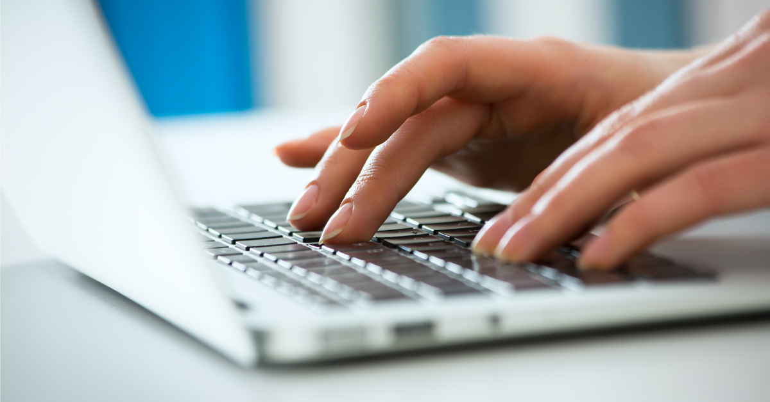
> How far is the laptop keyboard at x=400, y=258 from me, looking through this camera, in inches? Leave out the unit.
12.0
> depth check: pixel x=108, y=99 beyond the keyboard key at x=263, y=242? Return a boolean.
False
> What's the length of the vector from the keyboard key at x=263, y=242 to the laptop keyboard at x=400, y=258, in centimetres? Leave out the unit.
6.0
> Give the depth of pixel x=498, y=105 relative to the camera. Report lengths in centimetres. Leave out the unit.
46.1
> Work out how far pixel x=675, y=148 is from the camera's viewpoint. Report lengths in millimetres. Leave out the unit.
306
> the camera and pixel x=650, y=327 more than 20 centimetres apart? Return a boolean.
True
